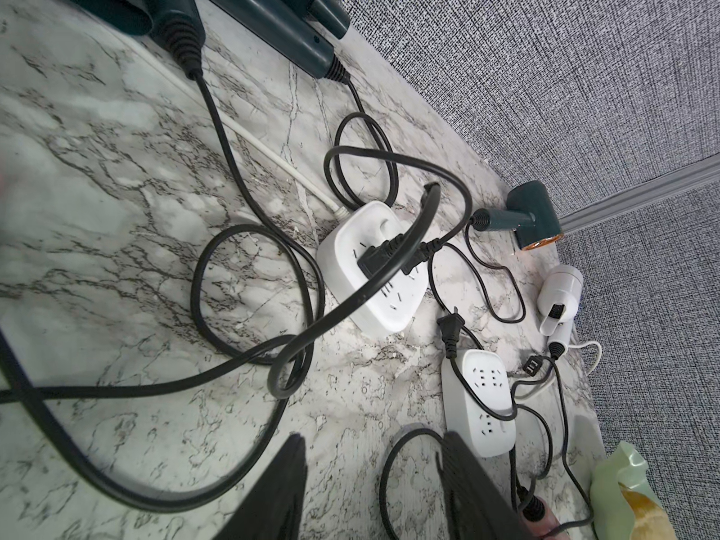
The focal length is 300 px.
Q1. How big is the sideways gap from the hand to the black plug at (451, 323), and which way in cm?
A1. 9 right

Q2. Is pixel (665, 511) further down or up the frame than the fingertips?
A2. down

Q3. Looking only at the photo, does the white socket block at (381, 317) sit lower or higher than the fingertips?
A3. higher

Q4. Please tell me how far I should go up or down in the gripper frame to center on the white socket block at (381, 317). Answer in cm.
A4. 5 down

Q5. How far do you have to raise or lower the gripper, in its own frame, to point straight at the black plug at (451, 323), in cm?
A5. 10 down

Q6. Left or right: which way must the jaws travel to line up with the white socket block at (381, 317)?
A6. right

